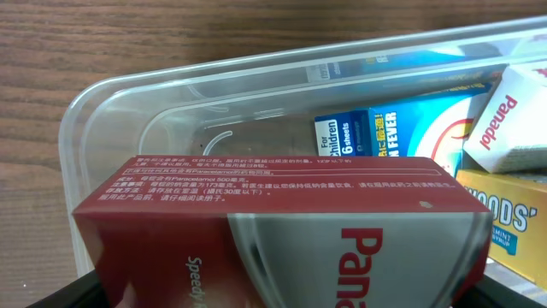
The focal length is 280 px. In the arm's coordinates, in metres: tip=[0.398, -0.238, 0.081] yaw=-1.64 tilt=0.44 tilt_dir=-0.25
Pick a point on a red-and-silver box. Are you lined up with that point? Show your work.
Red-and-silver box: pixel (282, 239)
Where the gripper would land: (273, 253)
Offset right in the picture ~ -0.001 m
Offset up in the picture ~ 0.016 m
Picture right, in the arm's axes = (cos(yaw), sin(yaw)) = (cos(-1.64), sin(-1.64)) = (-0.069, -0.998)
Picture up, in the arm's axes = (-sin(yaw), cos(yaw)) = (0.998, -0.069)
Move = offset right * picture right + offset up * picture up = -0.001 * (-0.069, -0.998) + 0.016 * (0.998, -0.069) = (0.016, 0.000) m
Goal = tip + move = (0.398, -0.238) + (0.016, 0.000) = (0.414, -0.238) m
Distance to move = sqrt(0.016**2 + 0.000**2) = 0.016 m
Lined up (within 0.02 m)? 0.016 < 0.02, so yes
